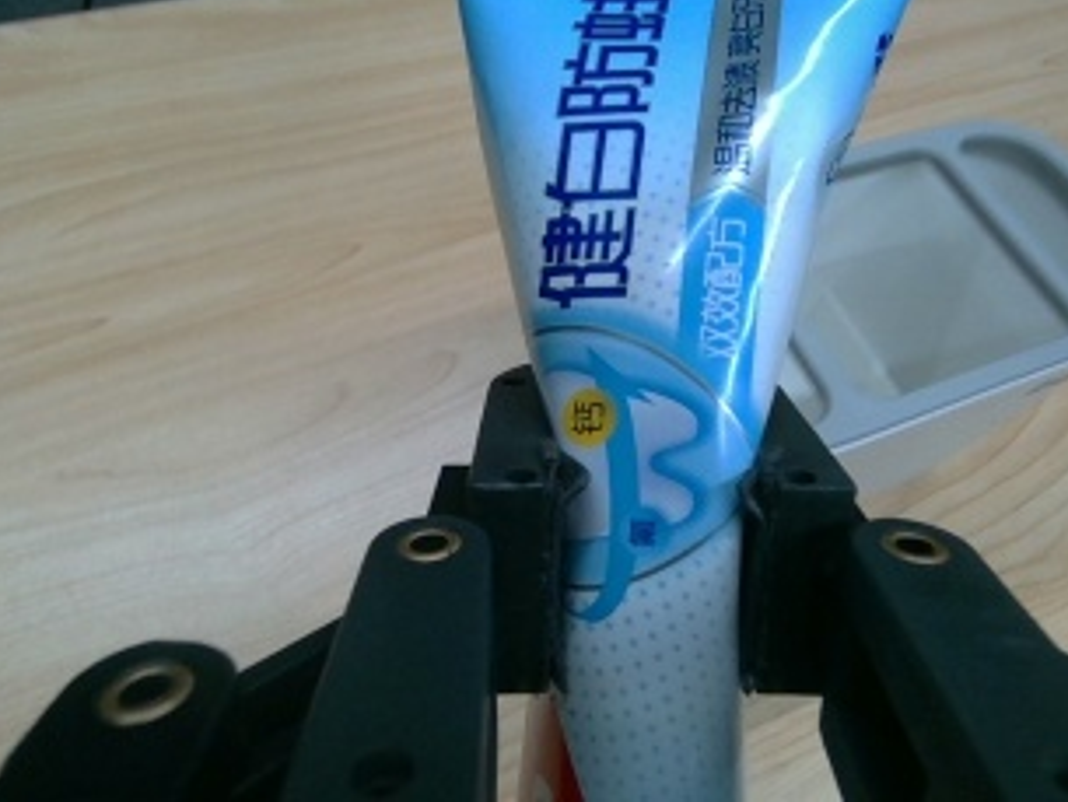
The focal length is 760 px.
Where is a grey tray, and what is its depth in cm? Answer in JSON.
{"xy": [968, 278], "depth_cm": 21.5}
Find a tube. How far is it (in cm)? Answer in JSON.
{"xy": [670, 278], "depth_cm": 8.0}
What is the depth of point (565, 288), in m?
0.081
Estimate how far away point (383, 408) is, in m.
0.279
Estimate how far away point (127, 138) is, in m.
0.325
